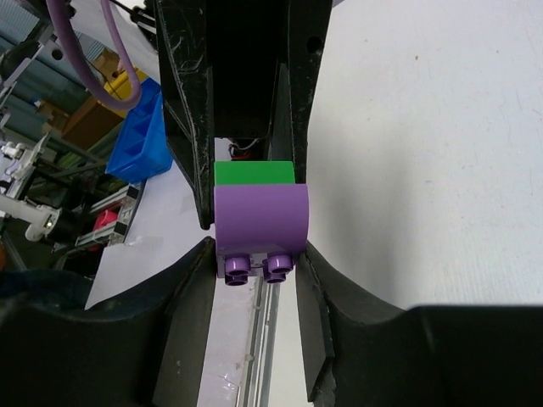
Given a 0.08m finger opening, is the purple lego located at x=260, y=220 narrow enough? yes
In camera-relative terms, what left/right, up/down and forward/back movement carries the purple lego located at x=260, y=220 to the position of the small green brick located at x=231, y=173? left by 0.012m; up by 0.017m; forward by 0.013m
